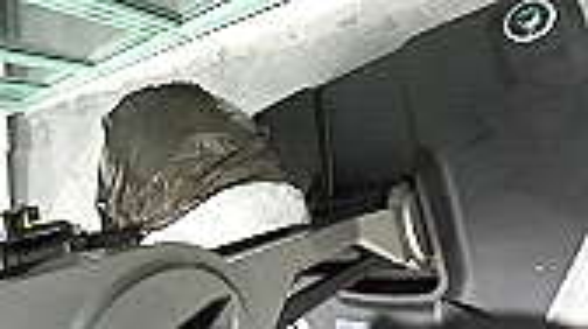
<question>What depth does the camera see the trash bag at (centimetres)?</question>
<answer>approximately 42.8 cm</answer>
<question>Teleop here, how wide is the trash bag so I can set the jaws (centimetres)?</question>
<answer>approximately 22.7 cm</answer>
